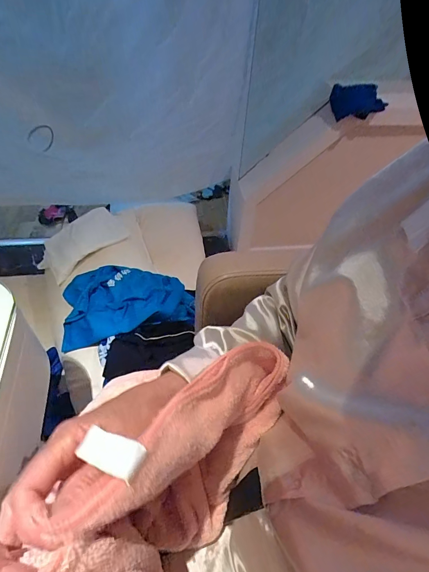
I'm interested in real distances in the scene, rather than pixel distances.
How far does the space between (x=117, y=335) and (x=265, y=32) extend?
0.92 m

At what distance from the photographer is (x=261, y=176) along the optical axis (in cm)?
118.2

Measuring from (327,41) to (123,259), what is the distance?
3.170ft

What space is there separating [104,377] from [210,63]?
86.5cm

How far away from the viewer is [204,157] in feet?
3.82

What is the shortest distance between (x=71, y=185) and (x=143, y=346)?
683mm

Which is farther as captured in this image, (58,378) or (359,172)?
(359,172)

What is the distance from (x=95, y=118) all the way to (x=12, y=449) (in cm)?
80.1

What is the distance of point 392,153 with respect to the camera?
3.504 feet

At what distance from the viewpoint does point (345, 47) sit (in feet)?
3.39

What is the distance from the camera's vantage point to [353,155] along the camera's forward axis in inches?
41.12

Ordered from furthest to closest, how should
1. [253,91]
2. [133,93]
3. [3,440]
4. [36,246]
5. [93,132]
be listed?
[36,246] → [253,91] → [93,132] → [133,93] → [3,440]

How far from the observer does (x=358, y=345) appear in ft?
0.79

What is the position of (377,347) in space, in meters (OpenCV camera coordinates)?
(0.115, 0.043, 0.229)

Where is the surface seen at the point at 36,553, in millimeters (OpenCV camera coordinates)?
(-107, 161, 196)

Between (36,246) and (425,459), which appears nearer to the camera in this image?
(425,459)

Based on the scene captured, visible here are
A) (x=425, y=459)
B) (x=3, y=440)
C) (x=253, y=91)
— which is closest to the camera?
(x=425, y=459)

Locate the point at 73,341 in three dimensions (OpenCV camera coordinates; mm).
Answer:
(-380, 149, 878)

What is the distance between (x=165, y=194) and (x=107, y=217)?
34.3cm

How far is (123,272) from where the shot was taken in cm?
88.0

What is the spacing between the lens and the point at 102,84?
2.161 feet

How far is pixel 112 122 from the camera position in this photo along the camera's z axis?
87.8cm

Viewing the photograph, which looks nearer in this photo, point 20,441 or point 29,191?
point 20,441
